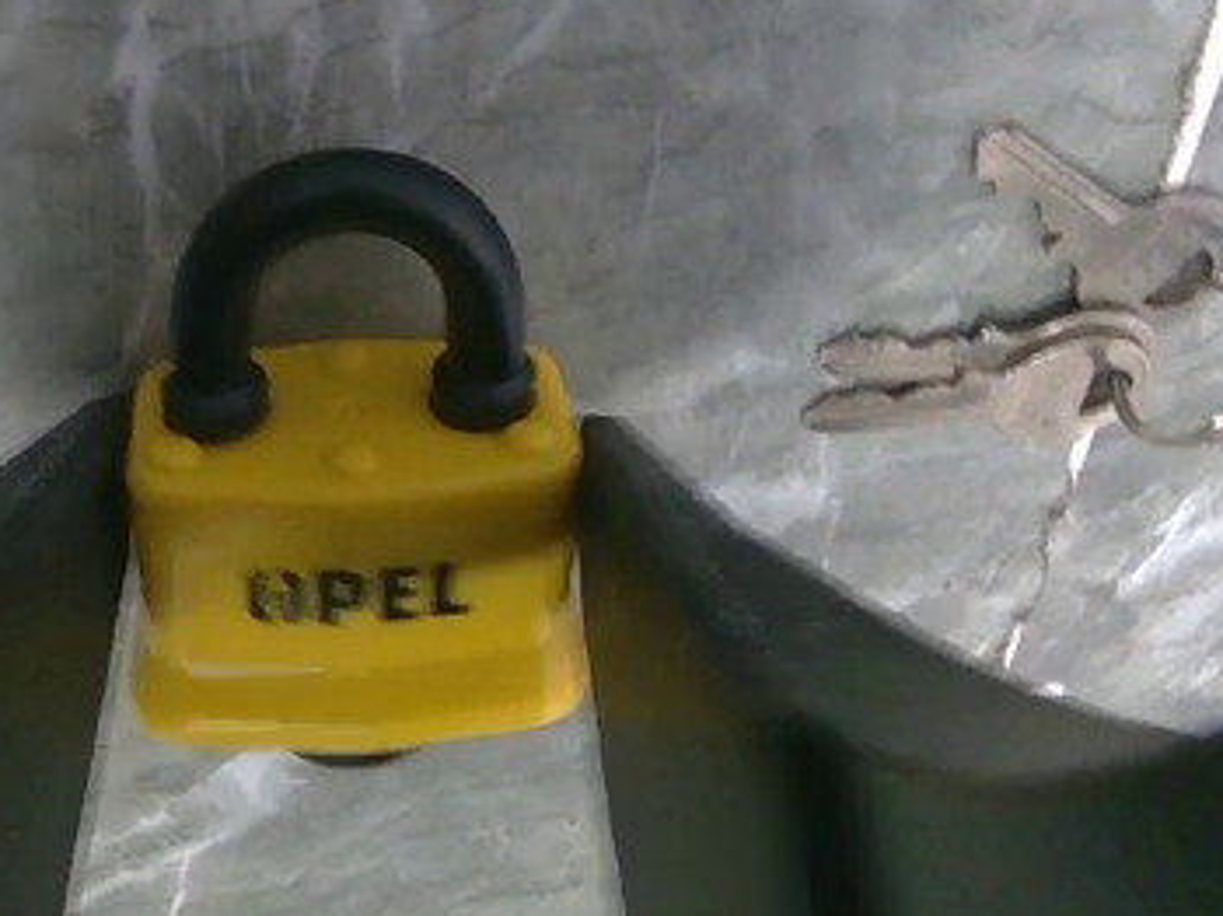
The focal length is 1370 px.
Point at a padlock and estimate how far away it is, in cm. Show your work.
Position in the image: (351, 508)
Edge pixels: (130, 460), (577, 447)
Size in pixels = √((577 − 130)² + (460 − 447)²) = 447 px
Physical size ≈ 4.3 cm
Distance from the camera = focal length × physical size ÷ size in pixels = 1370 × 4.3 ÷ 447 = 13.2 cm
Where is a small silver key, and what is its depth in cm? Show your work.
Position in the image: (1032, 386)
Edge pixels: (817, 401), (1151, 367)
Size in pixels = √((1151 − 817)² + (401 − 367)²) = 336 px
Physical size ≈ 4.2 cm
Distance from the camera = focal length × physical size ÷ size in pixels = 1370 × 4.2 ÷ 336 = 17.1 cm
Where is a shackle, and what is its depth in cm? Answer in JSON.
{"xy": [351, 190], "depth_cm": 12.2}
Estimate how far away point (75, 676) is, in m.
0.114
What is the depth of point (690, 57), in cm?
13.2
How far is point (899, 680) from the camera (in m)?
0.076
